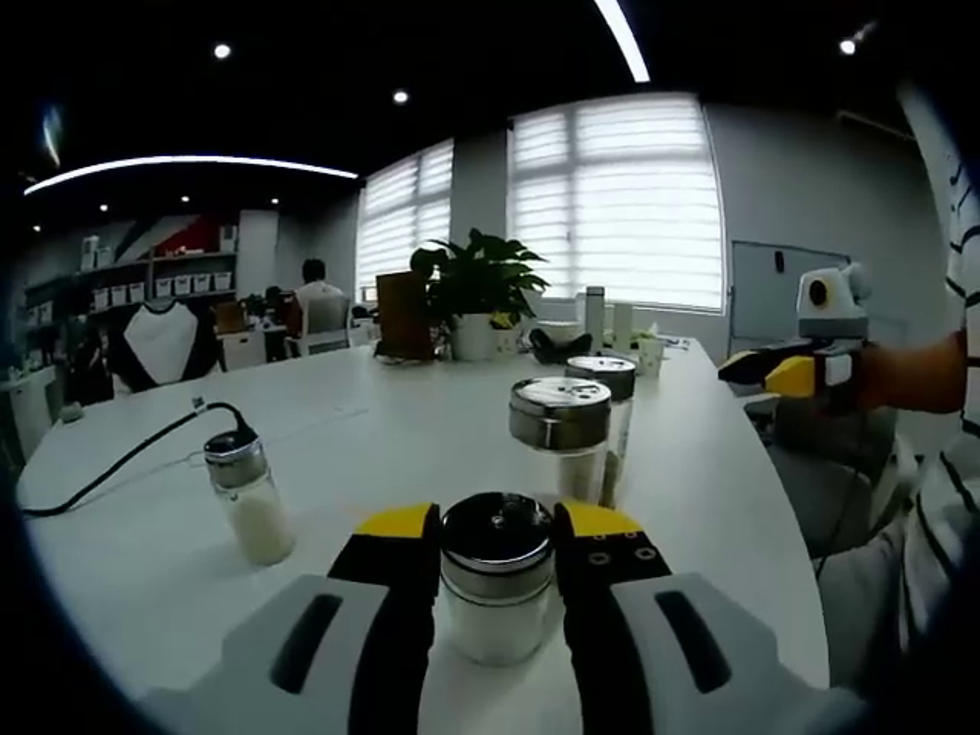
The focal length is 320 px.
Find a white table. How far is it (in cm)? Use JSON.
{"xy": [368, 429], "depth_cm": 39.4}
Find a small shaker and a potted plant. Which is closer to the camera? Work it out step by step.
Small shaker: pixel (245, 498), depth ≈ 13.6 cm
Potted plant: pixel (478, 282), depth ≈ 84.1 cm
Compare the depths: 13.6 < 84.1
Closer: small shaker
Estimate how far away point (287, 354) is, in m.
2.25
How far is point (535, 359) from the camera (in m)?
0.87
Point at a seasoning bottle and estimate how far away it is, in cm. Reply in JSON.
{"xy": [495, 594], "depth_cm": 8.6}
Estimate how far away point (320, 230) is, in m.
4.26
